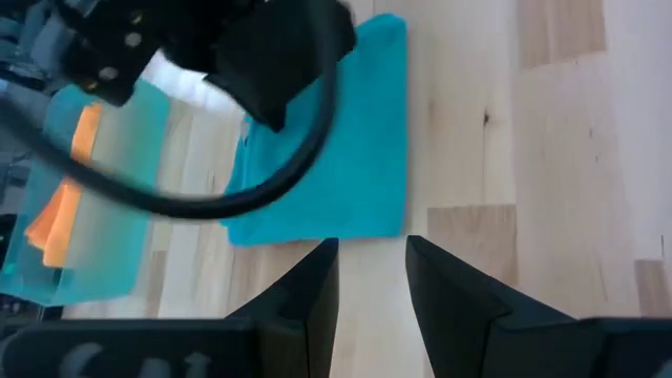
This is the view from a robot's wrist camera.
The axial distance from the jaws to the blue towel located at (x=343, y=204) is 0.117 meters.
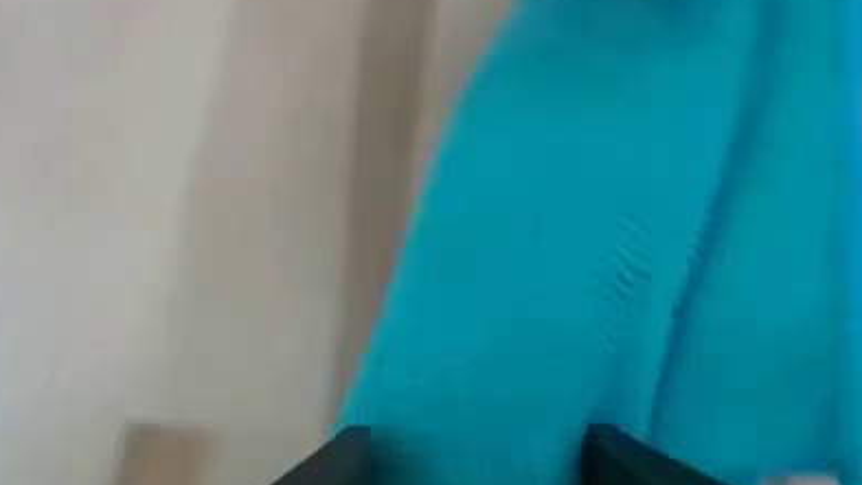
The axial distance from the jaws to the blue towel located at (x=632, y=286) is 0.017 meters.
